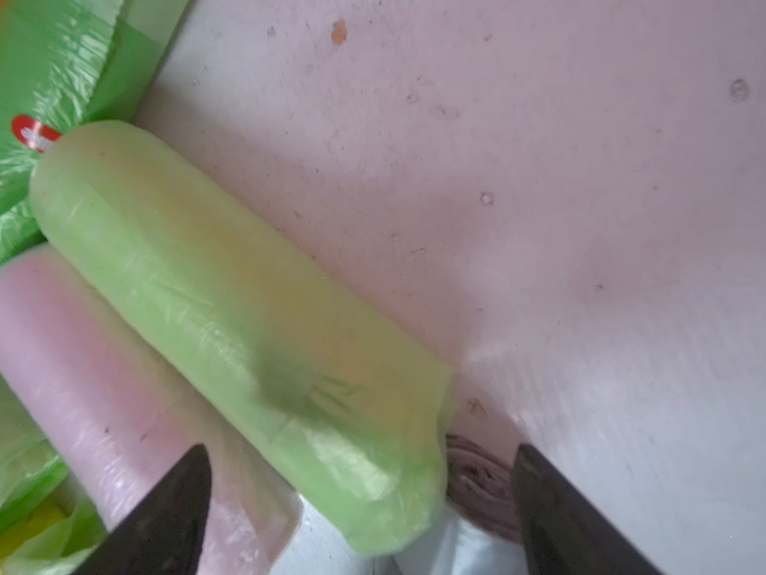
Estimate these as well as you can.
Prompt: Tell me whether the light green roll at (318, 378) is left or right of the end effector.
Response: Left.

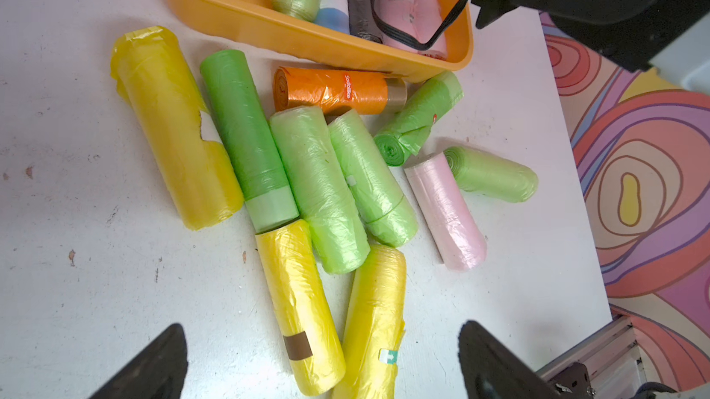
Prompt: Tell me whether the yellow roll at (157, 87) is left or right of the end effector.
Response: Left.

